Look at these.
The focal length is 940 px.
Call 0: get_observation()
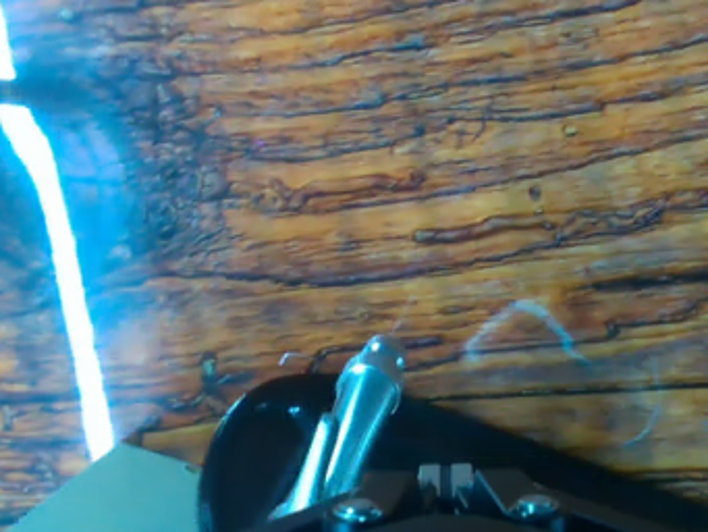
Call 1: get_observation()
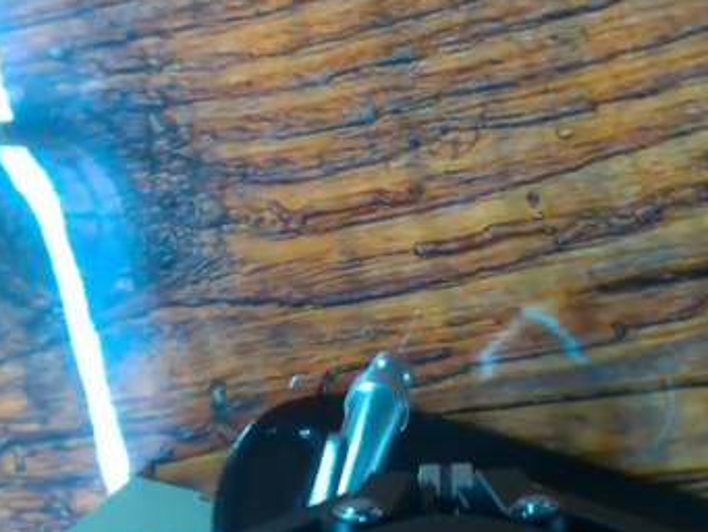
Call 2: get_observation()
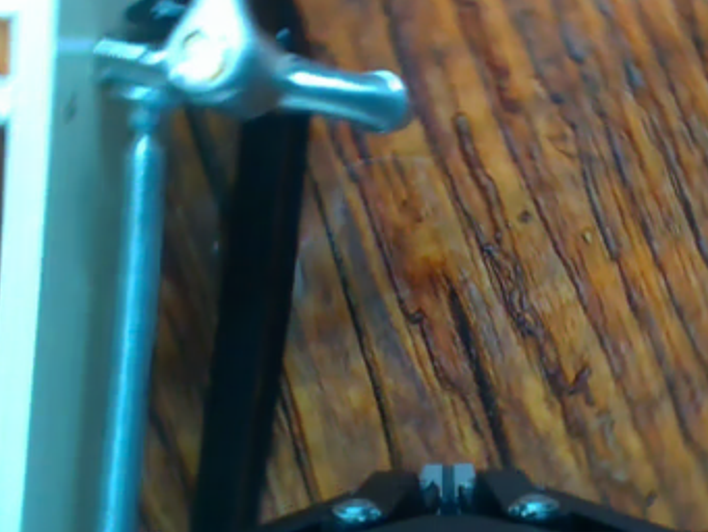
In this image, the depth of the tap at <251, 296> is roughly 16.9 inches.
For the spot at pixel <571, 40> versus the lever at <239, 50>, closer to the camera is the lever at <239, 50>.
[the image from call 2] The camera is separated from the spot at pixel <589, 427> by 18.5 inches.
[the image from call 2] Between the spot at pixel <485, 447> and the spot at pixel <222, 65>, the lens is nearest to the spot at pixel <222, 65>.
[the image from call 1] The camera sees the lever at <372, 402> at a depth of 12.2 inches.
